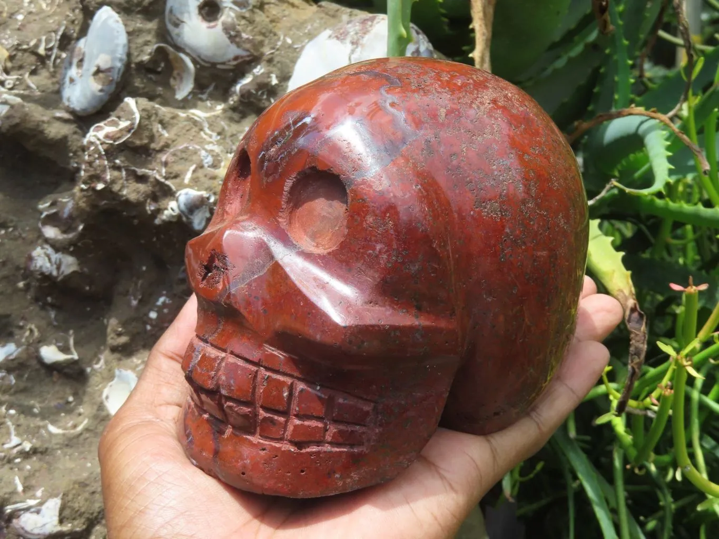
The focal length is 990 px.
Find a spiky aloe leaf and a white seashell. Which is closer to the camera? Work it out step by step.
Spiky aloe leaf: at (623, 294), depth ≈ 39.8 cm
White seashell: at (352, 48), depth ≈ 45.0 cm
Depths: 39.8 < 45.0
Closer: spiky aloe leaf
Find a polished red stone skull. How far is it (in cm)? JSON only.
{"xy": [378, 277], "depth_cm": 31.5}
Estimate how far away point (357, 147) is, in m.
0.317
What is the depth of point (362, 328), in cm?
31.2
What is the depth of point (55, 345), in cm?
45.2
